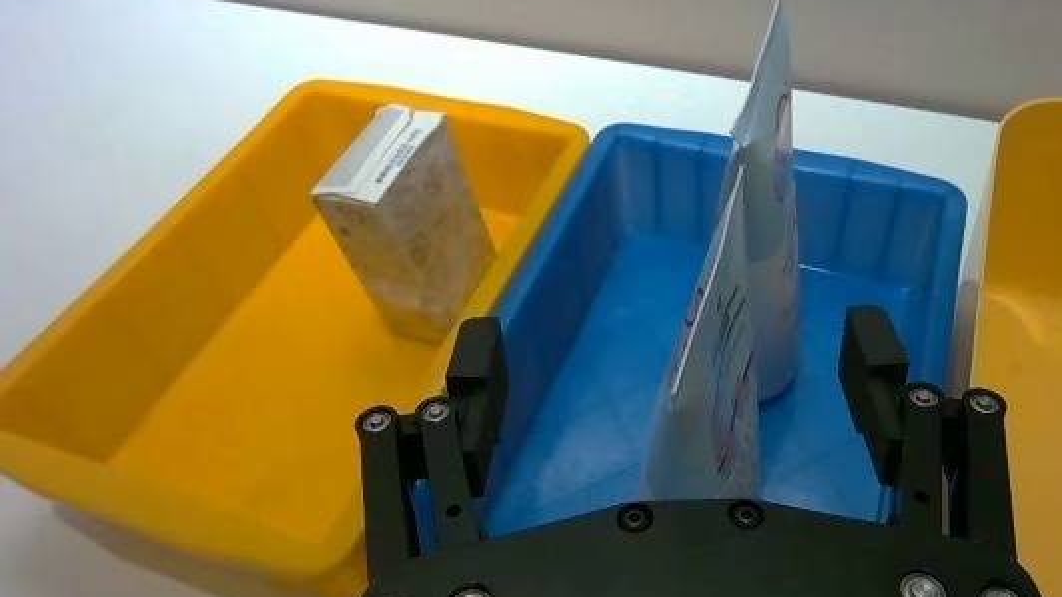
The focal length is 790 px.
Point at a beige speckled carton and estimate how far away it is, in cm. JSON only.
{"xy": [410, 214], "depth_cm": 34.5}
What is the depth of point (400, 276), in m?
0.360
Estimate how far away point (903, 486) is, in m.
0.141
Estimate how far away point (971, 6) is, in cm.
46.4
